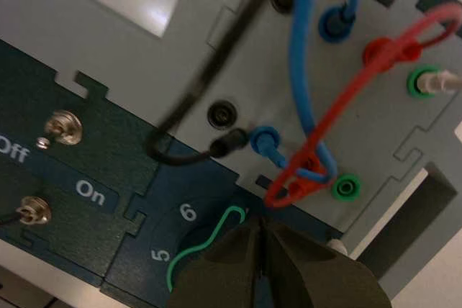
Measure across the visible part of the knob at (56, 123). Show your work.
Real span ≈ 1.5 cm
Edge pixels: (55, 111), (60, 142)
Span in the image = √((60 − 55)² + (142 − 111)²) = 31 px
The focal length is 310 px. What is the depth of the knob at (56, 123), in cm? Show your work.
Distance = focal length × real span / span in the image = 310 × 1.5 / 31 = 15.0 cm
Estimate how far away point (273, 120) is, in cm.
14.1
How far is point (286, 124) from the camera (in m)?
0.141
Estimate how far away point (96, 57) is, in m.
0.139
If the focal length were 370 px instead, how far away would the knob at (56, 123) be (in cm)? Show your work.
Distance = focal length × real span / span in the image = 370 × 1.5 / 31 = 17.9 cm
